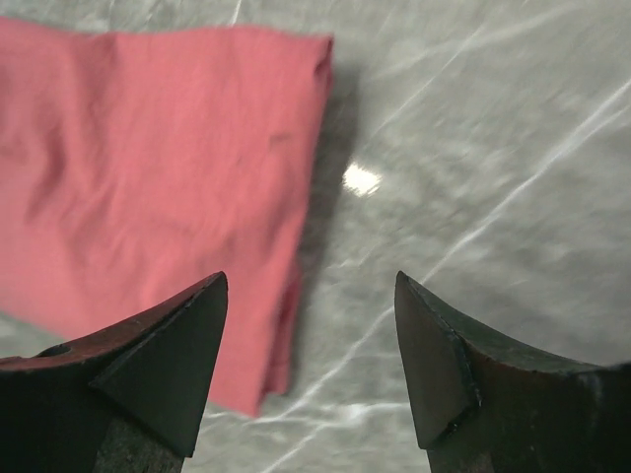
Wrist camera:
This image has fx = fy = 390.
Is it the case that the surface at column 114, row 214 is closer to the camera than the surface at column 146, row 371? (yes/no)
no
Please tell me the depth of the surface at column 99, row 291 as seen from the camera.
approximately 23.1 centimetres
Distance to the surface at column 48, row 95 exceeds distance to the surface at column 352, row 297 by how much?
approximately 3.7 centimetres
